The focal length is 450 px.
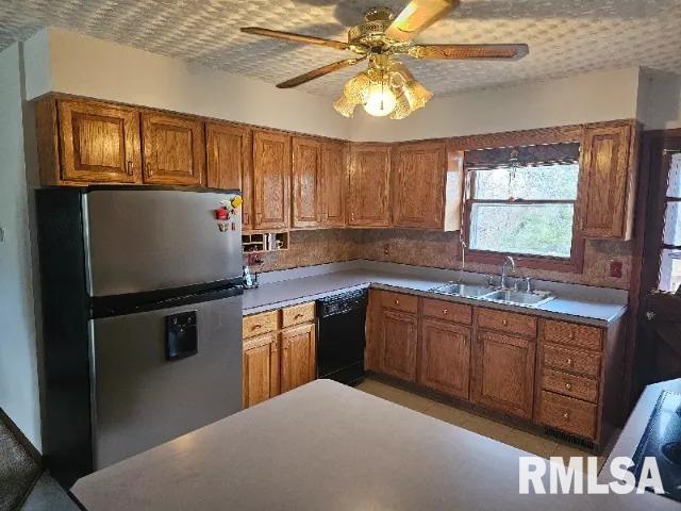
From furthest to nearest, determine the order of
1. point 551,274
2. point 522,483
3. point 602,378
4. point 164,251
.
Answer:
point 551,274 > point 602,378 > point 164,251 > point 522,483

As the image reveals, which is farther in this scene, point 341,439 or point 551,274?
point 551,274

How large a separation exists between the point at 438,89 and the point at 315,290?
183 centimetres

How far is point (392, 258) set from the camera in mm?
4383

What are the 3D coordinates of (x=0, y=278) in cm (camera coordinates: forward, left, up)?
(291, 221, -15)

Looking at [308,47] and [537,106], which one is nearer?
[308,47]

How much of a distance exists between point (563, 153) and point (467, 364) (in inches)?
67.1

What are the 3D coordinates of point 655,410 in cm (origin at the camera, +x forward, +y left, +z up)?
(132, -93, -45)

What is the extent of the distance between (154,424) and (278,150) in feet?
6.79

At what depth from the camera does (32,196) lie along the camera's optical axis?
249 centimetres

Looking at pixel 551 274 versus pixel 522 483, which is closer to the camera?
pixel 522 483

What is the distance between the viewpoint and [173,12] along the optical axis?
210 cm

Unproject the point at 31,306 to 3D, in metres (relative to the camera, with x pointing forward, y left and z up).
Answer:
(2.59, 1.79, -0.29)

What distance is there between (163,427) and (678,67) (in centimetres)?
366

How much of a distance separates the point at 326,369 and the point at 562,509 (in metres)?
2.65

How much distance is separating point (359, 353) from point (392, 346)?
0.28 m

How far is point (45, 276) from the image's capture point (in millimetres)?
2445

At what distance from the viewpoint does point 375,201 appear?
4.03m

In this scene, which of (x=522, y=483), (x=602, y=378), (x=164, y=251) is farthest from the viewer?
(x=602, y=378)

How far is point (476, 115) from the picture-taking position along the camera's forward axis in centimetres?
354

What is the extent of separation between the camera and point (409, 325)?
142 inches

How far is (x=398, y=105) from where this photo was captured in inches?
78.7

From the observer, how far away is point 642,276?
307cm
